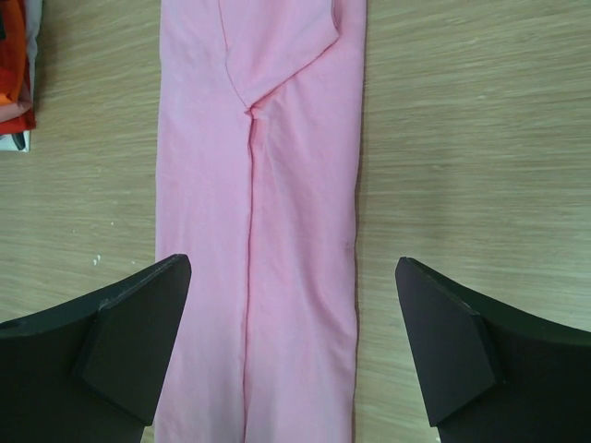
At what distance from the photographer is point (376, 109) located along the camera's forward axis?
291mm

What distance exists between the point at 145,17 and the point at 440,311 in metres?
0.459

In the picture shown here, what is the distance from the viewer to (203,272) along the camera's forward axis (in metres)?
0.379

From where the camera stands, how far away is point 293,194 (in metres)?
0.327

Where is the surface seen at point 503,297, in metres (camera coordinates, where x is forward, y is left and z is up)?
(0.252, -0.146, -0.054)

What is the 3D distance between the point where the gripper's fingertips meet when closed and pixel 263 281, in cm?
20.2

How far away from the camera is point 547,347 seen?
0.060 metres

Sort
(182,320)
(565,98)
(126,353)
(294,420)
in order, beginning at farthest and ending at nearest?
(182,320), (294,420), (565,98), (126,353)

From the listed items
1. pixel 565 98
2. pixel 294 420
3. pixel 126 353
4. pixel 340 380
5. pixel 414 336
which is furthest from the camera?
pixel 294 420

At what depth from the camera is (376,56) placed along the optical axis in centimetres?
29.1

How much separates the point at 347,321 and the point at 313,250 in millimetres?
67

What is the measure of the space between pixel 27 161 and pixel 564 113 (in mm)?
651

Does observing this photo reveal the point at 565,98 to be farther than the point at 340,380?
No

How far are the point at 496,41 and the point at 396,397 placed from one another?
0.910 ft

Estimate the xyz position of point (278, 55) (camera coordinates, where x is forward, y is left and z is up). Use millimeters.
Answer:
(328, 17, 151)

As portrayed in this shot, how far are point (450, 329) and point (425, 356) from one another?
0.024m

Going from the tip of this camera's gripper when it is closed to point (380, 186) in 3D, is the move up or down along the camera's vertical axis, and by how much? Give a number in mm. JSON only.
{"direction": "up", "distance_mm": 46}

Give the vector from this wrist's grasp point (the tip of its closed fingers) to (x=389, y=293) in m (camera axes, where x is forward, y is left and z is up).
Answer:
(0.140, -0.077, -0.040)

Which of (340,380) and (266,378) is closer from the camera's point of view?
(340,380)

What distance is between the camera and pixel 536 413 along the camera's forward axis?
0.066m

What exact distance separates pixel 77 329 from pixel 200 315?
12.63 inches

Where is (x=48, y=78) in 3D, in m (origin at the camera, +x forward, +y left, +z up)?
(0.506, 0.351, 0.201)

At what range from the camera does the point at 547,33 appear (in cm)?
23.7

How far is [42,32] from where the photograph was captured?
0.510 meters

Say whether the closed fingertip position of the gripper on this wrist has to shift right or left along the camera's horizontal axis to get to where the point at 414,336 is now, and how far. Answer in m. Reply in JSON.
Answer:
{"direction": "right", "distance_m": 0.044}

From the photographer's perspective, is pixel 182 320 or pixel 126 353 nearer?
pixel 126 353

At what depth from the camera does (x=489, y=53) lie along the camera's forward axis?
25.3cm
